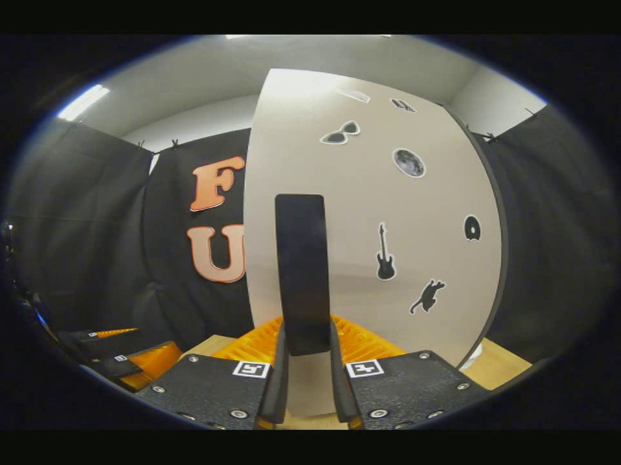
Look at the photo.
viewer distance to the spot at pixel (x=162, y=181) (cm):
83.6
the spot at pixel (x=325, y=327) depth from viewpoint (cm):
12.6
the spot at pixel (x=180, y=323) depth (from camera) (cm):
71.1
